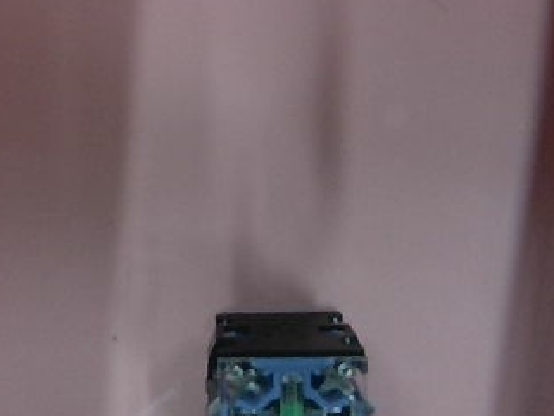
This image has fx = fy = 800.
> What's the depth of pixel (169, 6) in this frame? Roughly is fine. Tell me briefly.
183 mm.
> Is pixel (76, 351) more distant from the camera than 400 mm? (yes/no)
no
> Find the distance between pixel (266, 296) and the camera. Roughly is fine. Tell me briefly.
201 mm or so.
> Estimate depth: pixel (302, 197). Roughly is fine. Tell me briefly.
Roughly 197 mm from the viewpoint.
